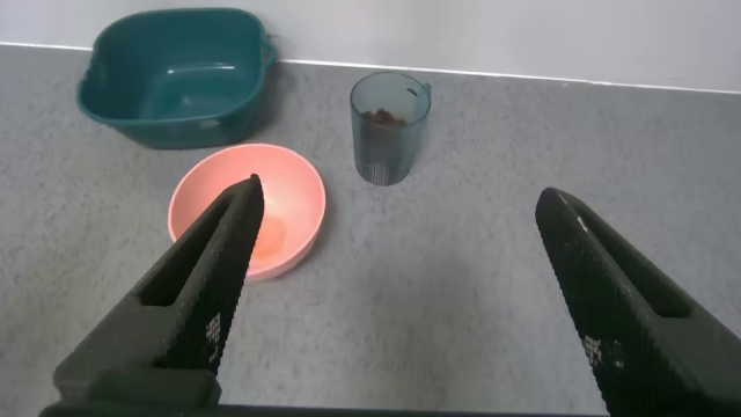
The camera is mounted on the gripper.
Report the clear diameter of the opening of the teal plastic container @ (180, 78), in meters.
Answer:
0.21
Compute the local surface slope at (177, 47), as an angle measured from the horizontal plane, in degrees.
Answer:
74
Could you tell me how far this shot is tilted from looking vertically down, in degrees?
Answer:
33
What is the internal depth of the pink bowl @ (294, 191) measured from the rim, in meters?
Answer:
0.06
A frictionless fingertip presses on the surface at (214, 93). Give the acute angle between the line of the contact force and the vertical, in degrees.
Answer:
7
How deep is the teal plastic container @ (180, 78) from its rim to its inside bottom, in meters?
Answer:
0.08
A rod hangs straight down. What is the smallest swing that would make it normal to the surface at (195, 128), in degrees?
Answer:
70
